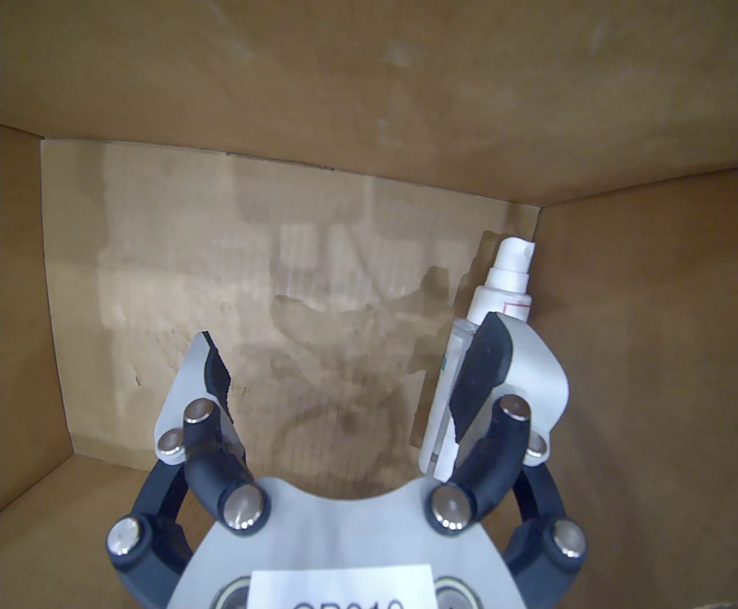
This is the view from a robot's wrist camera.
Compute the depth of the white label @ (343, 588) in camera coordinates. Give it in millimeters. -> About 46 millimeters from the camera.
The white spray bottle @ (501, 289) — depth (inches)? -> Close to 5.5 inches.
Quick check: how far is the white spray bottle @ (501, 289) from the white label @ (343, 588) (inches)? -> Somewhere around 5.1 inches.
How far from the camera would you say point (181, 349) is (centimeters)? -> Looks like 16.8 centimeters.
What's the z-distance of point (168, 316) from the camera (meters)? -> It's 0.164 meters away.
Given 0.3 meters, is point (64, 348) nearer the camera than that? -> yes
